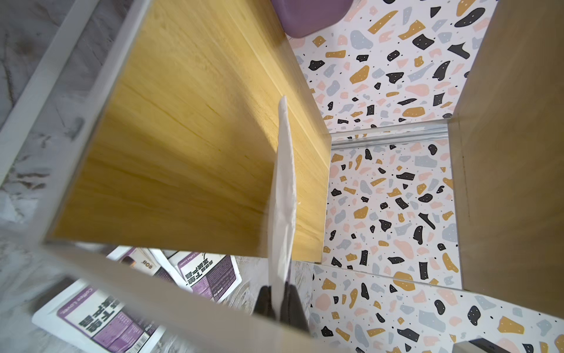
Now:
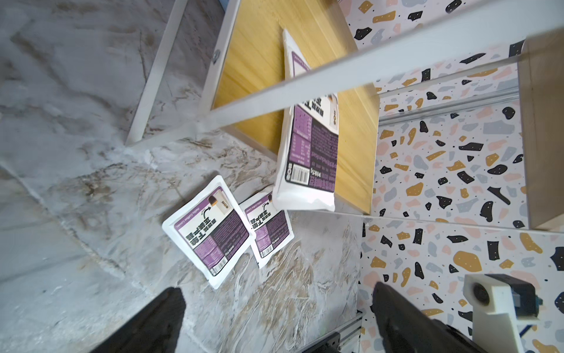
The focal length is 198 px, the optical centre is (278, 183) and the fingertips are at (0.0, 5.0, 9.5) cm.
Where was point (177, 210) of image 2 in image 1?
[63, 290]
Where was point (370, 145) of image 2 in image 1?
[322, 188]
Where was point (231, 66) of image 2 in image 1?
[111, 147]
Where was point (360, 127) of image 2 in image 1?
[312, 174]
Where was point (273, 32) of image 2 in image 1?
[196, 84]
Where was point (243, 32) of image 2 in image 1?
[137, 88]
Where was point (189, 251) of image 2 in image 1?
[84, 342]
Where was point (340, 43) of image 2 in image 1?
[290, 86]
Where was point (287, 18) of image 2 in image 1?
[219, 62]
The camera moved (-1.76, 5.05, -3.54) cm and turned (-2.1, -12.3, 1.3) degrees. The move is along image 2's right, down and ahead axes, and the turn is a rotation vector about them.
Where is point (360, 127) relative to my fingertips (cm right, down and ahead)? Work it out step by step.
Match in image 1: (312, 174)
Lens distortion: small, but non-square pixels can throw off triangulation
Depth by eye ~ 26.8 cm
Right of the camera ~ 11.1 cm
Down from the camera ~ -7.1 cm
Offset = (right, down, depth) - fingertips = (11.1, -7.1, 26.8) - (0.0, 5.0, 9.5) = (11.1, -12.1, 17.3) cm
Would closing now pinch that exact spot? no
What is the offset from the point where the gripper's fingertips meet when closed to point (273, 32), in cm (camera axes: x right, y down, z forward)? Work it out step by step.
Match in image 1: (196, 84)
Lens distortion: small, but non-square pixels can throw off triangulation
Depth by eye ~ 14.4 cm
Right of the camera ~ -0.4 cm
Down from the camera ~ -10.3 cm
Offset = (right, down, depth) - fingertips = (-0.4, -10.3, 14.4) - (0.0, 5.0, 9.5) = (-0.4, -15.3, 4.9) cm
Would closing now pinch that exact spot? no
